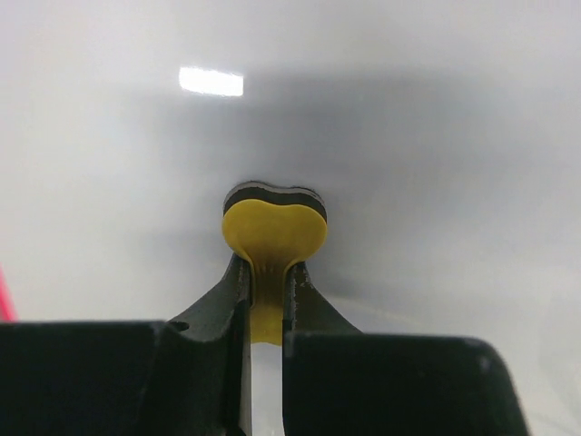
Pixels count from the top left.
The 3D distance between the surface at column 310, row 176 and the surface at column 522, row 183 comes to 8.0 cm.
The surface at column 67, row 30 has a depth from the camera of 11.7 cm.
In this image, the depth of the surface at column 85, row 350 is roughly 3.3 cm.
